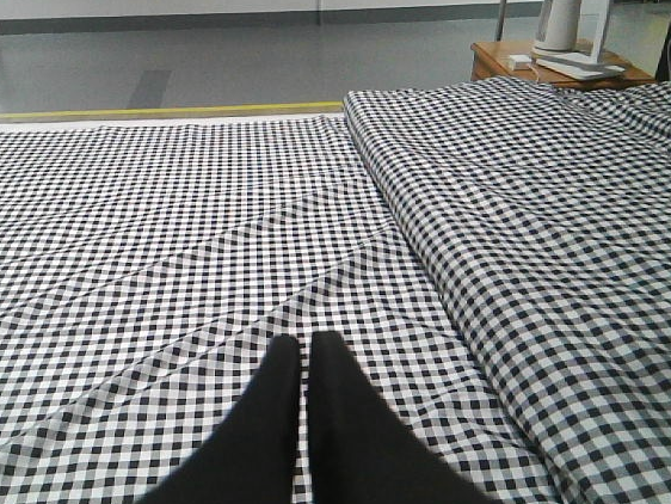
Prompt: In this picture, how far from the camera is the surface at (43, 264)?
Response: 91.5 centimeters

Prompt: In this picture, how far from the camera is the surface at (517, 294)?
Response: 71.5 centimeters

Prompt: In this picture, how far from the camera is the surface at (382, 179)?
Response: 108.0 centimeters

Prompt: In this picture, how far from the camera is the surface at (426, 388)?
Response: 70.2 centimeters

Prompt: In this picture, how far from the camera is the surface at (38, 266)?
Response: 90.8 centimeters

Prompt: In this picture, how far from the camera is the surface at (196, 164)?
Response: 122.9 centimeters

